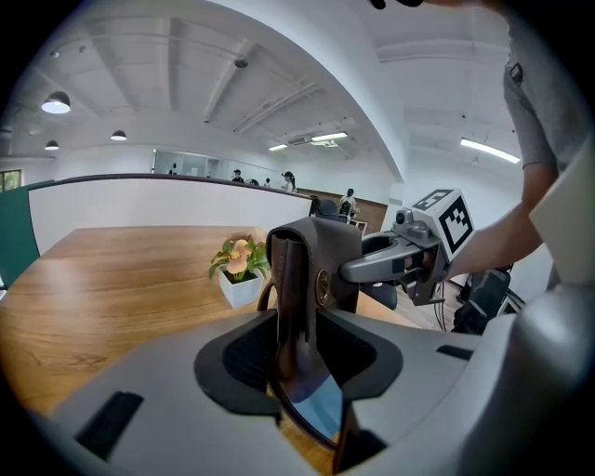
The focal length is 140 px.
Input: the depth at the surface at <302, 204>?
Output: 105.8 centimetres.
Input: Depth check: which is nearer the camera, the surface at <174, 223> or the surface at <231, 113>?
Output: The surface at <174, 223>.
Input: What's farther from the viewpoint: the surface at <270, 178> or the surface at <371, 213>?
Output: The surface at <270, 178>.
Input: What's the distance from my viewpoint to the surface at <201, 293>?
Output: 25.2 centimetres.
